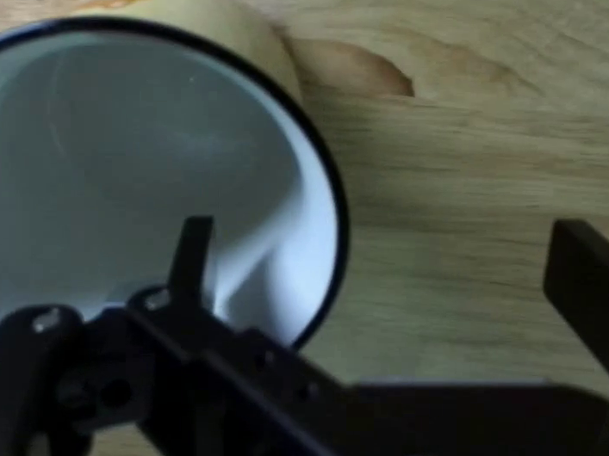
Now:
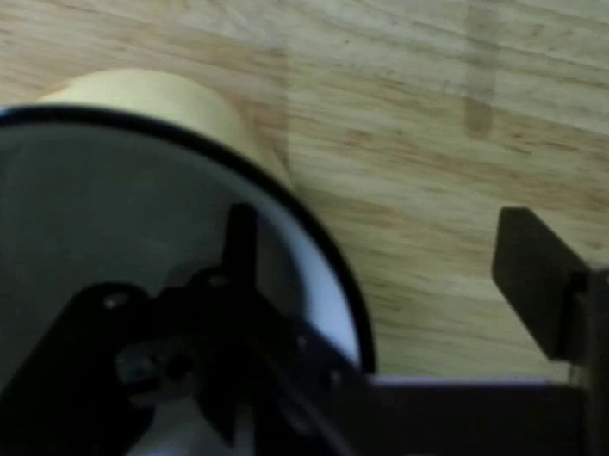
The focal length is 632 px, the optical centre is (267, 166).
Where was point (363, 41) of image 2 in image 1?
out of view
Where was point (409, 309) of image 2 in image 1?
out of view
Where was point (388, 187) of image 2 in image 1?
out of view
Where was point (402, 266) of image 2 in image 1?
out of view
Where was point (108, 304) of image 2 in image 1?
on the gripper
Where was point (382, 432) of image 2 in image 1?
on the gripper
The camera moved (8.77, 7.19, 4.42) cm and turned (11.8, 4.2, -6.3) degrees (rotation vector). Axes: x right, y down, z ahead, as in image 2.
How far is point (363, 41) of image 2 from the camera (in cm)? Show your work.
Match in image 1: out of view, so can't triangulate
Estimated depth ≈ 17.6 cm
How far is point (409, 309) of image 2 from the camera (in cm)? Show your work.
Match in image 1: out of view, so can't triangulate
Estimated depth ≈ 19.6 cm
